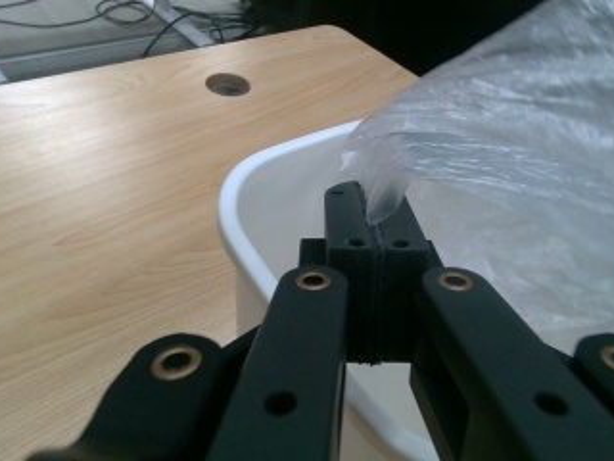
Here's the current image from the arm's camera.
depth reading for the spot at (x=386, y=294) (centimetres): 8.6
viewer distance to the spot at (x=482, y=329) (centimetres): 6.2
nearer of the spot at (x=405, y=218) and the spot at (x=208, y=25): spot at (x=405, y=218)
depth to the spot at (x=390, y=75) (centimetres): 55.6
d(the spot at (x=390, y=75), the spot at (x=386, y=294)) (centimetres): 52.9
